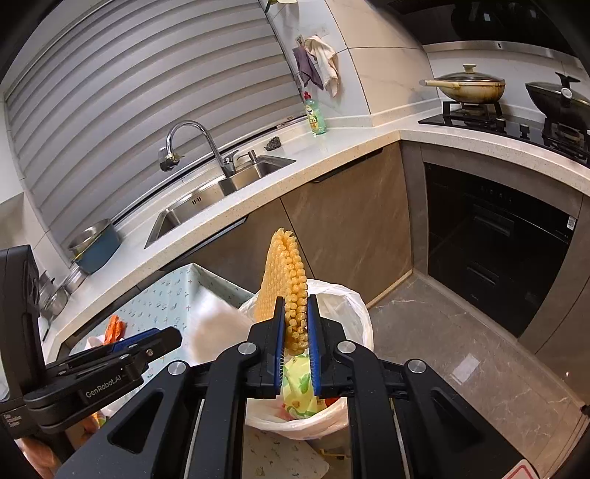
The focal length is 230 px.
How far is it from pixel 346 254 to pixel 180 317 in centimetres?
61.8

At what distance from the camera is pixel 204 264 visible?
61.6cm

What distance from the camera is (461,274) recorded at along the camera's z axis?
78.3 cm

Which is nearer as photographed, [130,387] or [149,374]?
[130,387]

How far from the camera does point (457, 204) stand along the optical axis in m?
0.640

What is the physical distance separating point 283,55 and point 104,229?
1.247m

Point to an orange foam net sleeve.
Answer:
(284, 283)

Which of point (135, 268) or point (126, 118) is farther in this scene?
point (126, 118)

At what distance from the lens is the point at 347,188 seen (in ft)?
2.345

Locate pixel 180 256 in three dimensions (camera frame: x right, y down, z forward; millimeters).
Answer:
(-316, 23, 566)

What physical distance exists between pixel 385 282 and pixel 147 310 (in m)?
0.980

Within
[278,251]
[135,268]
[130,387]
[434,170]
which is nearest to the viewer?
[130,387]

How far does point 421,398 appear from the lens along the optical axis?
0.165 ft

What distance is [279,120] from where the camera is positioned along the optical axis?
1.098 meters

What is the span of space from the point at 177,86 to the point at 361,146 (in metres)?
0.915

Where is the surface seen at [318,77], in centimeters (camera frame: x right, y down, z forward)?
(10.3, -80.3, 85.7)

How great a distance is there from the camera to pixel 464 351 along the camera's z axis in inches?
27.70

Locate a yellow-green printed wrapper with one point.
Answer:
(299, 387)

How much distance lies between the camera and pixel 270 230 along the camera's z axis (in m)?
0.664
